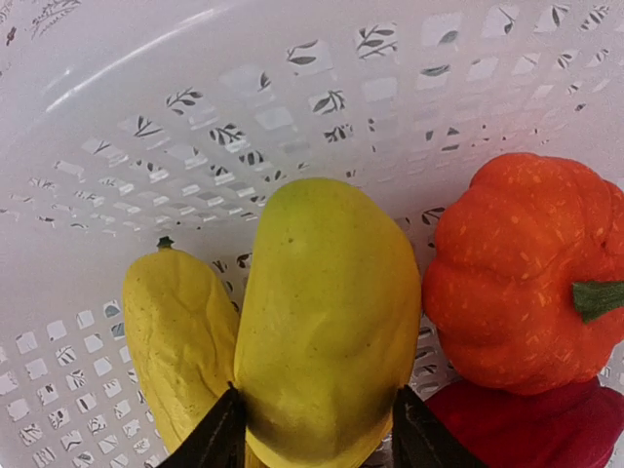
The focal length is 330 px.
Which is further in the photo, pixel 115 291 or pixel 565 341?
pixel 115 291

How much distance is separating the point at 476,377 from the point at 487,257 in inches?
1.56

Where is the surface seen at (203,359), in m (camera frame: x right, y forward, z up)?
(-0.035, 0.097, -0.040)

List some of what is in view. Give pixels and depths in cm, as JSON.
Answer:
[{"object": "pumpkin", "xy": [517, 274], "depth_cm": 7.3}]

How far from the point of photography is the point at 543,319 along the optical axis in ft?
0.238

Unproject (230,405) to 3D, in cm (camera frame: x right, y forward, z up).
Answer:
(-2.1, 7.7, -4.5)

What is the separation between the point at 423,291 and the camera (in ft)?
0.315

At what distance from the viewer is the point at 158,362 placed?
0.093 metres

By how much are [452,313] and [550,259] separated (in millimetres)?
31

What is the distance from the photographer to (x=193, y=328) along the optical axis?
3.87 inches

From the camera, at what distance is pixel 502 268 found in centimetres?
7.5

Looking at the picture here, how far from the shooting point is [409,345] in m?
0.090

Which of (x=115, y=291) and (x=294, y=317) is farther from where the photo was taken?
(x=115, y=291)

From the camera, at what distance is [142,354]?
9.5 centimetres

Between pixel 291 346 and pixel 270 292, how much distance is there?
0.014 metres

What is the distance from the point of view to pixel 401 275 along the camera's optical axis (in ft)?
0.287

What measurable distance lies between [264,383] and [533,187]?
0.086 meters

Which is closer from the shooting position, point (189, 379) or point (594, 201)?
point (594, 201)
